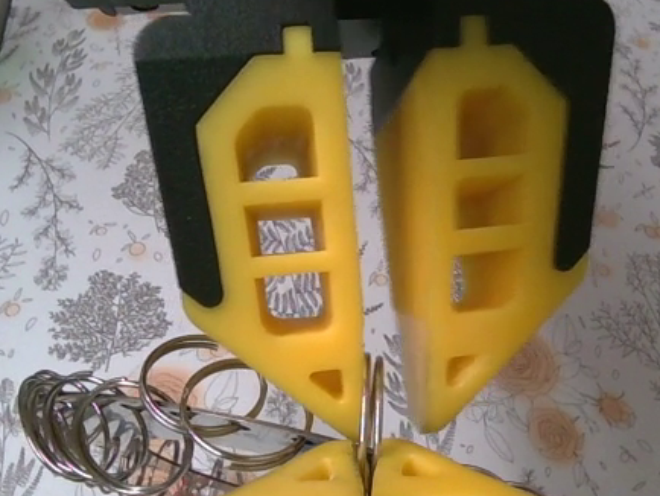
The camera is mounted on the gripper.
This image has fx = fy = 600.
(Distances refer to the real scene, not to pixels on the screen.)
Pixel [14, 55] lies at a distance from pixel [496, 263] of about 45.2 centimeters.
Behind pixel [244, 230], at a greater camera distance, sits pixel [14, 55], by 35.5 centimeters.
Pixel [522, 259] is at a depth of 9.1 centimeters.
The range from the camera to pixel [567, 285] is 9.3 centimeters.
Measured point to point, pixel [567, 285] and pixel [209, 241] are 5.6 centimeters apart.
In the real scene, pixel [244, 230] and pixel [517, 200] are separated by 4.1 centimeters, point to point.
